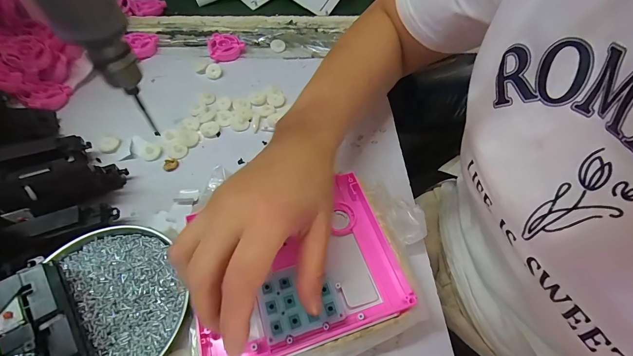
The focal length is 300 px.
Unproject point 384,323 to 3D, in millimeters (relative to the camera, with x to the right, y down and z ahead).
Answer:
(52, 110, 230)

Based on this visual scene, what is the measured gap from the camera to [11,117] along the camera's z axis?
34.4cm

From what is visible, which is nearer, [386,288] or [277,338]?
[277,338]

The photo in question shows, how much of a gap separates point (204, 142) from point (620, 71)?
1.215ft

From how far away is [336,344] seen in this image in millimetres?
223

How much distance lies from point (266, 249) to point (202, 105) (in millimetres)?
297

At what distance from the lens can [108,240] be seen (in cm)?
28.3

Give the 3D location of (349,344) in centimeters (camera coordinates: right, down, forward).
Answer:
(2.4, 12.3, 22.5)

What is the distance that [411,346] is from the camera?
25.8 centimetres

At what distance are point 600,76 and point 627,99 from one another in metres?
0.025

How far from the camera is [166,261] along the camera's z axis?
271 mm

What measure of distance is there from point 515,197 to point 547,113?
5.9cm

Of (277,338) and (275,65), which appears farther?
(275,65)

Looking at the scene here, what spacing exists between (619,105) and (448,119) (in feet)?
3.007

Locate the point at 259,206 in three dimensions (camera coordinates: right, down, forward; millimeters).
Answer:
(-33, 17, 177)

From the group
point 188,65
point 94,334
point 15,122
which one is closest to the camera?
point 94,334

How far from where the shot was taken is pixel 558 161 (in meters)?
0.196

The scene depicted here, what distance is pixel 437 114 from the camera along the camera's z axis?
40.12 inches

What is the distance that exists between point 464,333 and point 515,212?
0.178 meters

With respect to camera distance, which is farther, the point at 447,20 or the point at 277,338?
the point at 447,20

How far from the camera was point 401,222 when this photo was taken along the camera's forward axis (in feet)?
0.930

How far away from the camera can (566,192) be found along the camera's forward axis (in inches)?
7.32

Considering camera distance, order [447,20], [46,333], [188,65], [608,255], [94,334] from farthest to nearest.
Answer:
[188,65] → [447,20] → [94,334] → [46,333] → [608,255]
